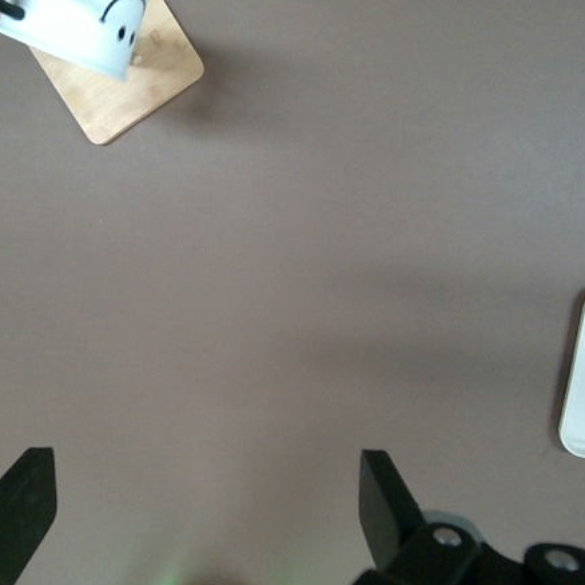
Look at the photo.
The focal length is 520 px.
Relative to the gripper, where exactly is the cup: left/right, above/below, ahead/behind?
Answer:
0.086 m to the left, then 0.208 m up, then 0.174 m forward
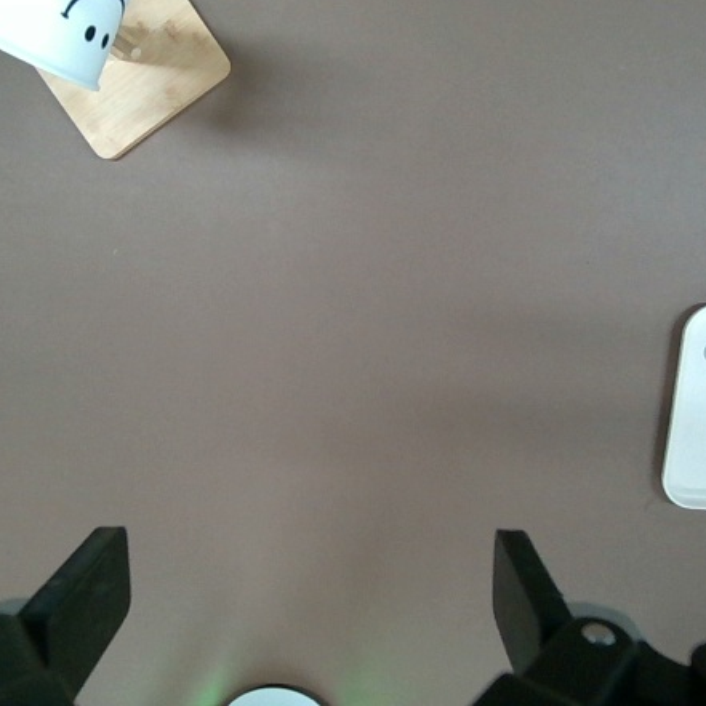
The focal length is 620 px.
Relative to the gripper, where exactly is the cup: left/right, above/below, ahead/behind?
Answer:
0.148 m to the left, then 0.215 m up, then 0.176 m forward
